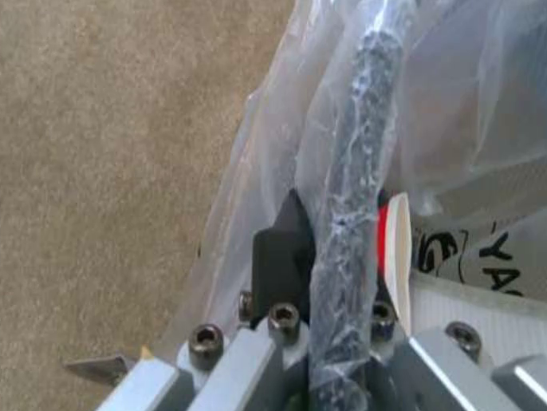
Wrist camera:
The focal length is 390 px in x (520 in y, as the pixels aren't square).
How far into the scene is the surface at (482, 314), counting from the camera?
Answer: Measured from the camera, the surface at (482, 314) is 22.0 cm away.
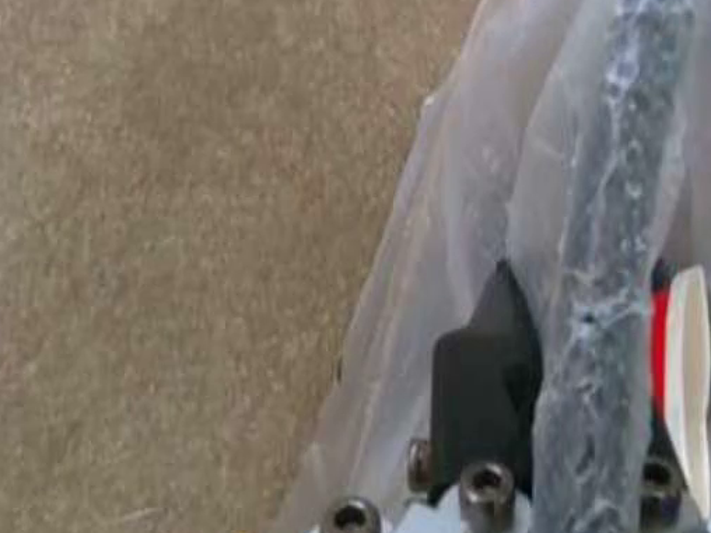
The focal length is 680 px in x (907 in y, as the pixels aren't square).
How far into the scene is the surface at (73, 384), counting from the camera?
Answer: Measured from the camera, the surface at (73, 384) is 33.3 cm away.
